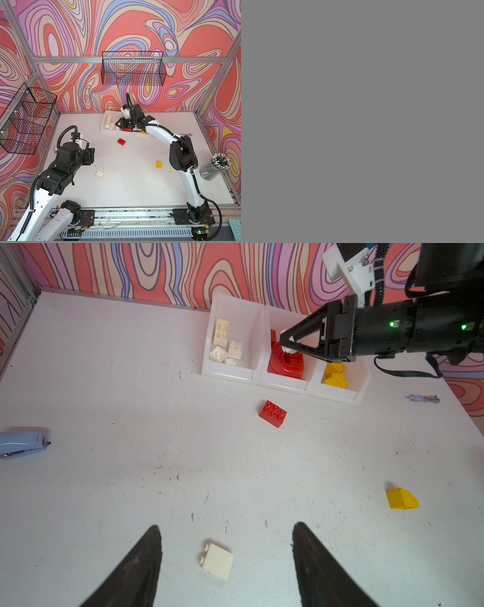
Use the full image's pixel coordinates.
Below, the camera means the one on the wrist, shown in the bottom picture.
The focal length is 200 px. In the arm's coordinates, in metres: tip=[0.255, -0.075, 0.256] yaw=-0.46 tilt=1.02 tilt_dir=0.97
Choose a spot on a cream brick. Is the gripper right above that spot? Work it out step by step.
Cream brick: pixel (217, 560)
Going straight down, the gripper lands at: (187, 546)
Offset right in the picture ≈ 0.044 m
Offset up in the picture ≈ -0.016 m
Picture right, in the arm's axes = (cos(yaw), sin(yaw)) = (cos(-0.46), sin(-0.46)) = (0.896, -0.444)
Picture up, in the arm's axes = (-sin(yaw), cos(yaw)) = (0.444, 0.896)
Move = offset right × picture right + offset up × picture up = 0.044 × (0.896, -0.444) + (-0.016) × (0.444, 0.896) = (0.032, -0.034) m
Goal = tip + move = (0.255, -0.075) + (0.032, -0.034) = (0.287, -0.109) m
Distance to move = √(0.032² + (-0.034)²) = 0.047 m
Lined up (within 0.02 m)? 0.047 ≥ 0.02, so no
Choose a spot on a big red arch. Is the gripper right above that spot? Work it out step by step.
Big red arch: pixel (283, 365)
Going straight down, the gripper lands at: (187, 546)
Offset right in the picture ≈ 0.178 m
Offset up in the picture ≈ 0.325 m
Picture right, in the arm's axes = (cos(yaw), sin(yaw)) = (cos(-0.46), sin(-0.46)) = (0.896, -0.444)
Picture up, in the arm's axes = (-sin(yaw), cos(yaw)) = (0.444, 0.896)
Move = offset right × picture right + offset up × picture up = 0.178 × (0.896, -0.444) + 0.325 × (0.444, 0.896) = (0.304, 0.212) m
Goal = tip + move = (0.255, -0.075) + (0.304, 0.212) = (0.559, 0.137) m
Distance to move = √(0.304² + 0.212²) = 0.371 m
Lined up (within 0.02 m)? 0.371 ≥ 0.02, so no
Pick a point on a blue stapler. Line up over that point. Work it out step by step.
Blue stapler: pixel (16, 445)
Going straight down, the gripper lands at: (187, 546)
Offset right in the picture ≈ -0.250 m
Offset up in the picture ≈ 0.115 m
Picture right, in the arm's axes = (cos(yaw), sin(yaw)) = (cos(-0.46), sin(-0.46)) = (0.896, -0.444)
Picture up, in the arm's axes = (-sin(yaw), cos(yaw)) = (0.444, 0.896)
Move = offset right × picture right + offset up × picture up = -0.250 × (0.896, -0.444) + 0.115 × (0.444, 0.896) = (-0.173, 0.214) m
Goal = tip + move = (0.255, -0.075) + (-0.173, 0.214) = (0.082, 0.139) m
Distance to move = √((-0.173)² + 0.214²) = 0.275 m
Lined up already (within 0.02 m)? 0.275 ≥ 0.02, so no
